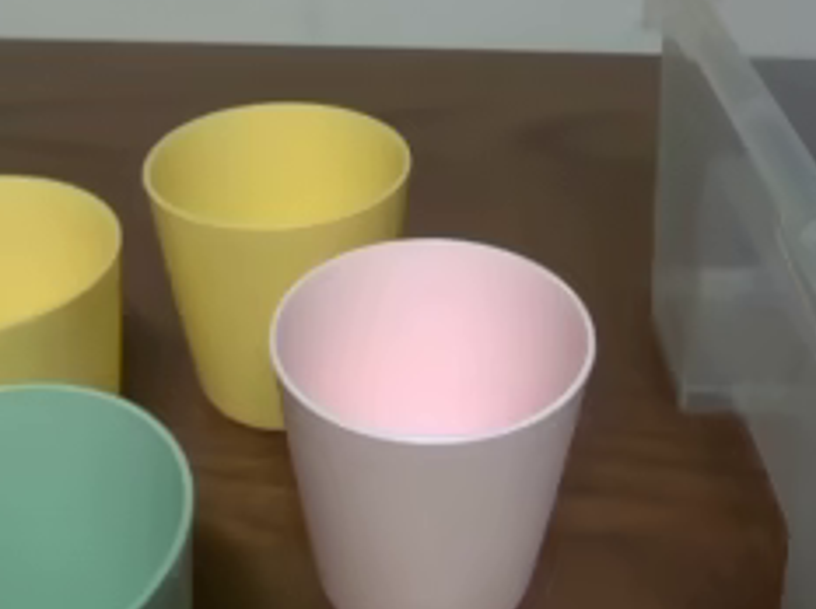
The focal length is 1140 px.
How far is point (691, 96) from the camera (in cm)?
29.5
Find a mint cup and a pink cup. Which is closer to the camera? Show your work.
Mint cup: at (19, 495), depth: about 25.3 cm
Pink cup: at (432, 327), depth: about 30.4 cm
Depths: 25.3 < 30.4
Closer: mint cup
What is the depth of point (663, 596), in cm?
30.4
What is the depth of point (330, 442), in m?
0.242
